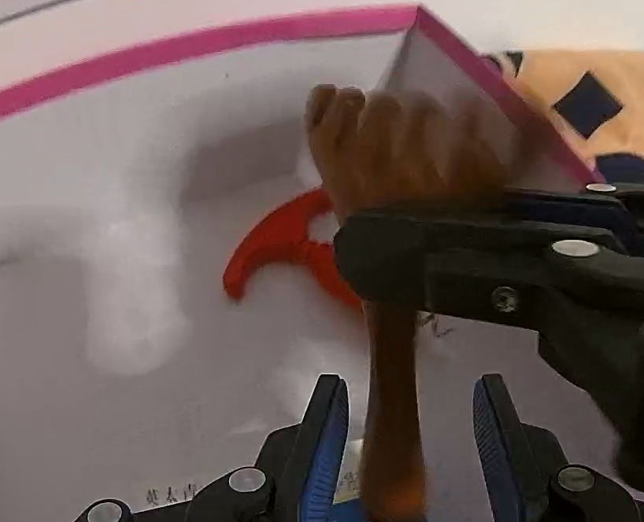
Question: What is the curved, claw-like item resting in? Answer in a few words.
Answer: A white box with pink edges

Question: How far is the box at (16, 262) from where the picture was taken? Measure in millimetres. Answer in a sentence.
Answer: That's 241 millimetres.

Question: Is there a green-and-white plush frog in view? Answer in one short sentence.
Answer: No, there is no plush frog in view.

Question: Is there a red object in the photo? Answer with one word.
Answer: Yes

